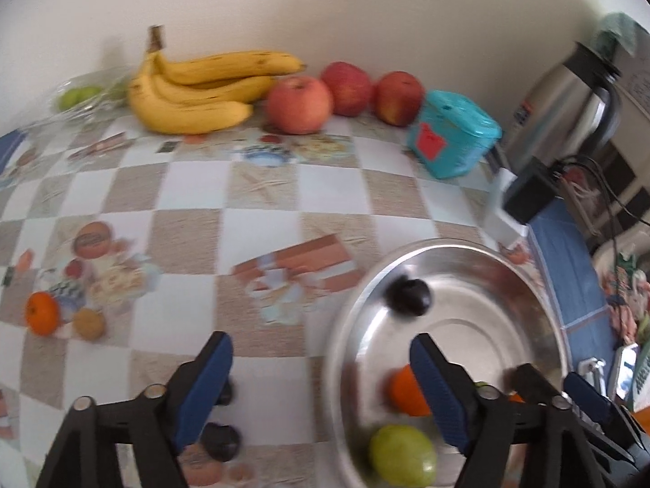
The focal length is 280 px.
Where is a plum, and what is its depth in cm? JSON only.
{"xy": [408, 297], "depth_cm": 20.0}
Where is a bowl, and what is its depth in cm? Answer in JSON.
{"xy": [536, 298], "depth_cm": 20.4}
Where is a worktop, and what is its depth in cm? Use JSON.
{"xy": [187, 230], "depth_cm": 21.4}
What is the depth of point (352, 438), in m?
0.146
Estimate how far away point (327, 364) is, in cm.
15.4
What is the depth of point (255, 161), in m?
0.261
